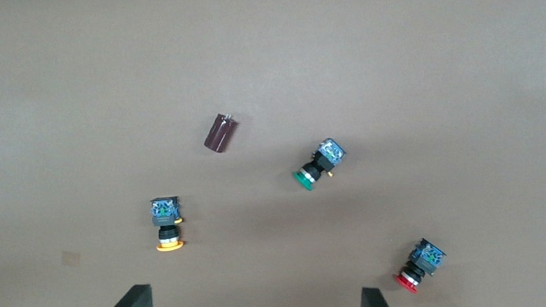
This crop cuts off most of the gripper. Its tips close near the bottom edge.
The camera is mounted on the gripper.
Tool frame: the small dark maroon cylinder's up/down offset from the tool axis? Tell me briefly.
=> Jog 7.4 centimeters up.
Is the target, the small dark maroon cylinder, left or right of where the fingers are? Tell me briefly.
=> left
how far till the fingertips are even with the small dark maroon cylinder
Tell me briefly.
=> Around 35.8 centimeters forward.
